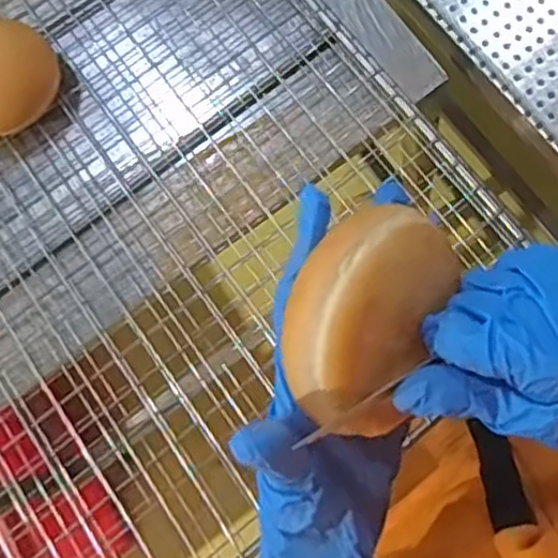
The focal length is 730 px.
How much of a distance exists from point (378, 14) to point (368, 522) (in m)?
0.425

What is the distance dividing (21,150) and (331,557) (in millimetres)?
432

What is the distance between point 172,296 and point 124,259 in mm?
51

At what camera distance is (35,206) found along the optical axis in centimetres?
63.2

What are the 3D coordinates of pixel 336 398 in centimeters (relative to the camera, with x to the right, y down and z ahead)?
(2.4, 4.6, 30.6)

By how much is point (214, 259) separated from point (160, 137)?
116mm

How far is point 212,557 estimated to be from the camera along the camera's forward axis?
1.860ft

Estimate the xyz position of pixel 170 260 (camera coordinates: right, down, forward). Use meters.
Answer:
(-0.084, -0.018, 0.607)

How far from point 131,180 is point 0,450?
0.721ft

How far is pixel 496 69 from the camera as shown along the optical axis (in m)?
0.579

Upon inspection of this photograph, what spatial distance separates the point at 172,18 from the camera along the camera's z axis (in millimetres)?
639

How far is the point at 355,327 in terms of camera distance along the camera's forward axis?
300mm

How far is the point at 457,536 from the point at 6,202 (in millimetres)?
431

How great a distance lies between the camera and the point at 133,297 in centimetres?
60.8

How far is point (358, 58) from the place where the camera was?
594 millimetres

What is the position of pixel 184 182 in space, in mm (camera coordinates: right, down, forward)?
(-76, -82, 613)

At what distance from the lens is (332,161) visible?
592 millimetres

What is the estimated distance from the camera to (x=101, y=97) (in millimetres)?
637
